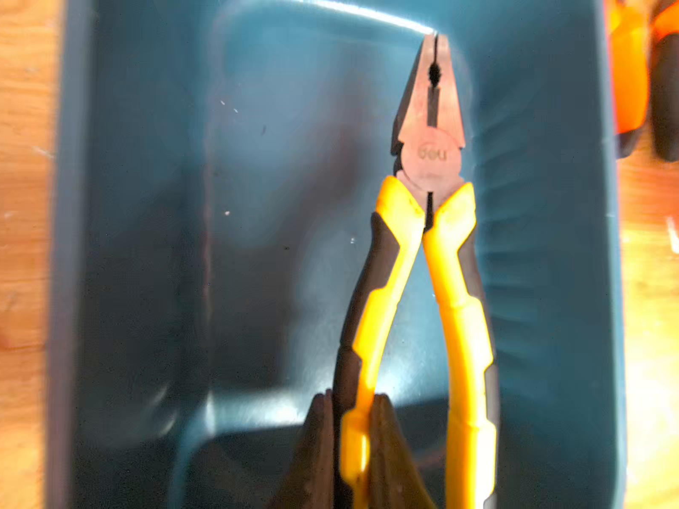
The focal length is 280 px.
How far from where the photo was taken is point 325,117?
0.138m

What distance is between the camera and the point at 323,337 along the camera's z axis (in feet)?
0.448

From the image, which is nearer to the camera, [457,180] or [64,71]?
[64,71]

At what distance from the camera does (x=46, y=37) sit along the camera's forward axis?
0.116m

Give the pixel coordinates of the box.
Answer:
[134, 221]

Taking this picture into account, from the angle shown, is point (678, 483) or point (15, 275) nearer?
point (15, 275)

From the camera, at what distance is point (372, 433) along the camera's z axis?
7.6 centimetres

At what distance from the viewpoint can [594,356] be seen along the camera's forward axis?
0.115 m

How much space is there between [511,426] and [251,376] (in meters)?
0.131

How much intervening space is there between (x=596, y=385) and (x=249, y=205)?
16.2 centimetres

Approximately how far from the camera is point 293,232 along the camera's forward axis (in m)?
0.134

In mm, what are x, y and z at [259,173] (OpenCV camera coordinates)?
(-36, -35, 130)

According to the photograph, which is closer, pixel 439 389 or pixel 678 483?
pixel 439 389

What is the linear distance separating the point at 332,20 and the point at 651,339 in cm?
28.0

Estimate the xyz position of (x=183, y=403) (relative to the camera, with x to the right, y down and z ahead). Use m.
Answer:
(-0.063, 0.056, 0.118)

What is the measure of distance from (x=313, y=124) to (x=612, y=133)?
12.5cm

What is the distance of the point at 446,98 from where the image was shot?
89 millimetres

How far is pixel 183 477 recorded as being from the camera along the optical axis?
117mm
